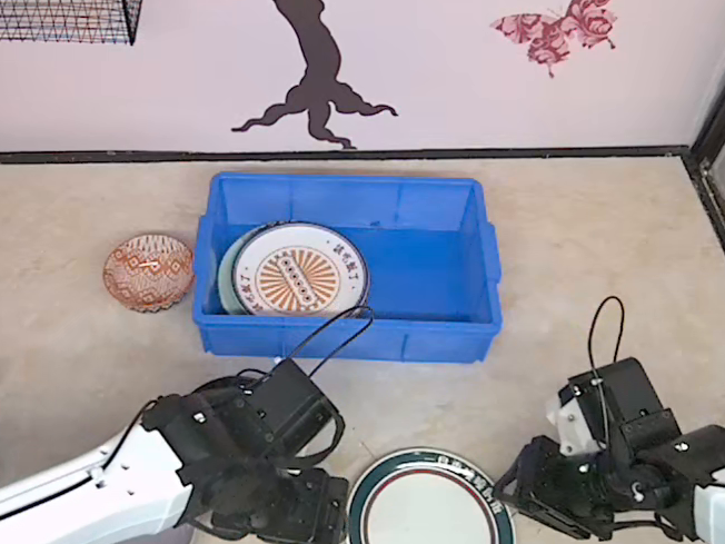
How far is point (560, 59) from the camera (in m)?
1.170
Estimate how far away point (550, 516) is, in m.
0.765
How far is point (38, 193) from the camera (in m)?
1.203
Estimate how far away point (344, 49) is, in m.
1.150
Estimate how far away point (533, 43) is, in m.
1.149
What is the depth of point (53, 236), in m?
1.134
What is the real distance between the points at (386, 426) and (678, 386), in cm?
36.8
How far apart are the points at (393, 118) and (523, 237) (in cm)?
27.0
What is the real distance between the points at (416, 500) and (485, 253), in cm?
30.7
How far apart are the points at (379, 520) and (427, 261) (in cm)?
35.4
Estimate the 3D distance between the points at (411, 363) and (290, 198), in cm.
27.8
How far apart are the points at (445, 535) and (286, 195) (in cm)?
47.3
